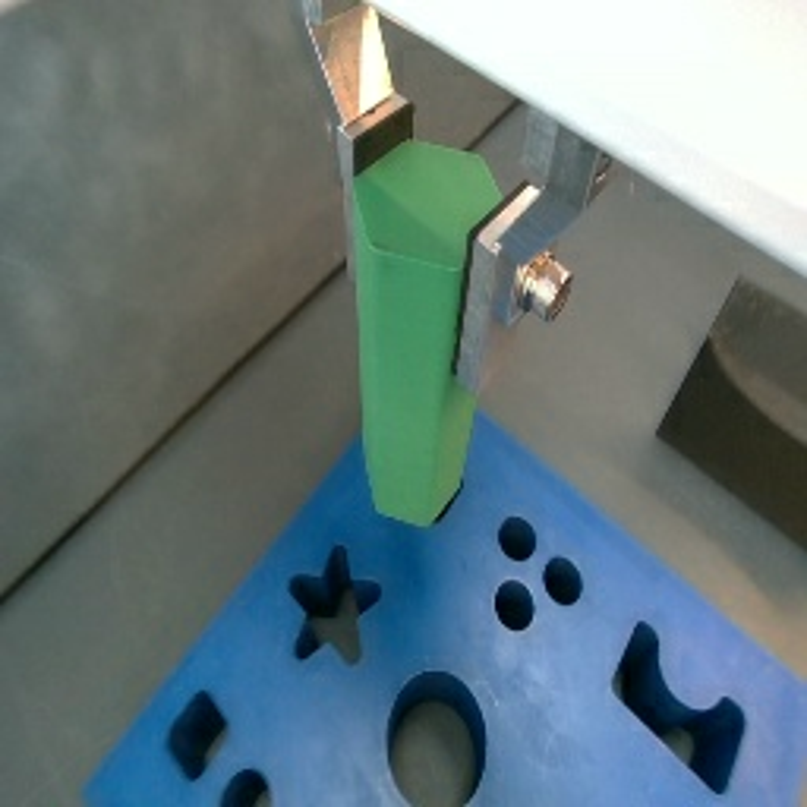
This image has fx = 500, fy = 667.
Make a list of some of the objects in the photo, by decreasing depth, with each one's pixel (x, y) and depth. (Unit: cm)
1. dark gray block: [739, 411]; 28.2 cm
2. blue shape sorting board: [578, 666]; 22.2 cm

